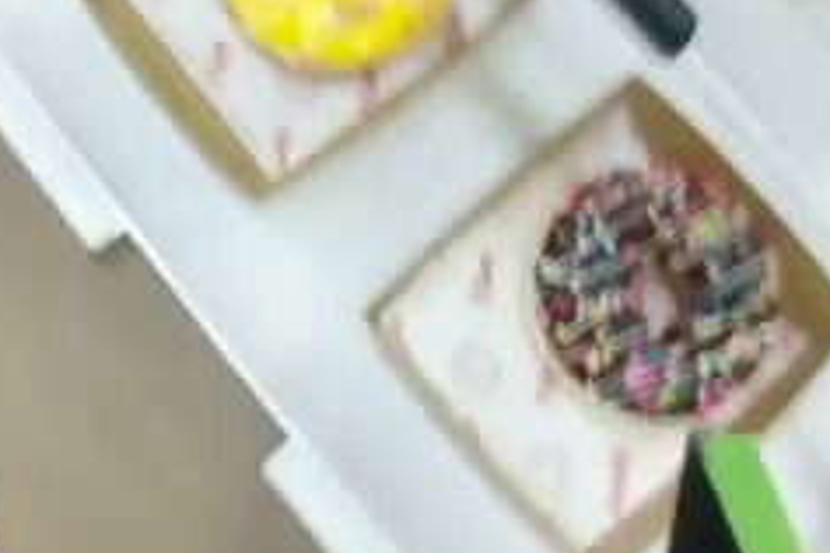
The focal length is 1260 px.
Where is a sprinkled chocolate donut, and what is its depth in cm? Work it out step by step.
Position in the image: (649, 229)
Endpoints: (638, 171), (679, 416)
Apparent size = sqrt((679 - 638)^2 + (416 - 171)^2) = 248 px
Physical size ≈ 8.9 cm
Distance = focal length * physical size / apparent size = 1260 * 8.9 / 248 = 45.2 cm
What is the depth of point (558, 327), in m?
0.425
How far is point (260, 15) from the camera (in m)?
0.475
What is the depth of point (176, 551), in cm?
44.2
